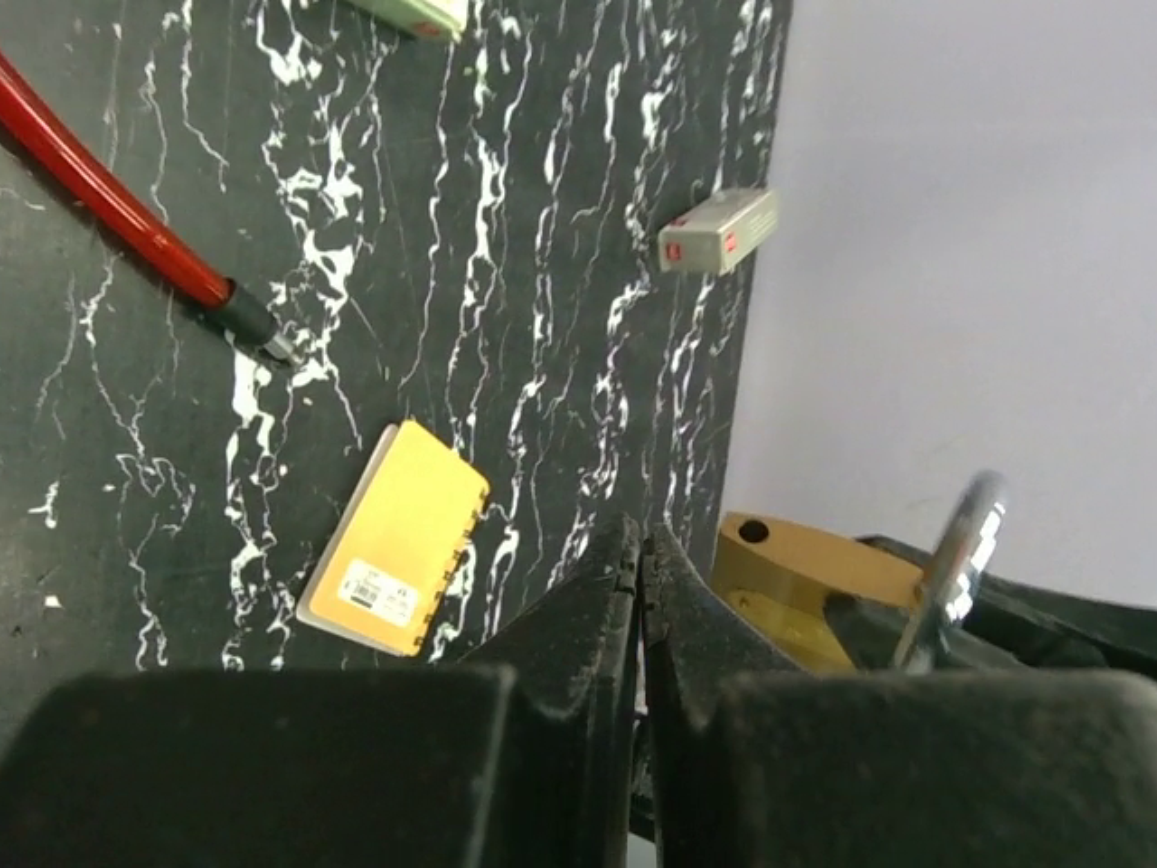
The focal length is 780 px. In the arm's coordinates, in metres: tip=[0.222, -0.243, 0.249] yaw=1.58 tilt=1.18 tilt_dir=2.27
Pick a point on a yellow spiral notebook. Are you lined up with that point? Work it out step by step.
Yellow spiral notebook: pixel (384, 570)
Spot straight below the gripper: (20, 411)
Offset right in the image ≈ 0.137 m
Offset up in the image ≈ -0.107 m
Image right, in the arm's axes = (cos(yaw), sin(yaw)) = (cos(1.58), sin(1.58)) = (-0.009, 1.000)
Image up, in the arm's axes = (-sin(yaw), cos(yaw)) = (-1.000, -0.009)
Move = offset right × image right + offset up × image up = 0.137 × (-0.009, 1.000) + (-0.107) × (-1.000, -0.009) = (0.106, 0.138) m
Goal = tip + move = (0.222, -0.243) + (0.106, 0.138) = (0.328, -0.105) m
Length of the move = √(0.106² + 0.138²) = 0.174 m
Lined up (within 0.02 m)? 0.174 ≥ 0.02, so no
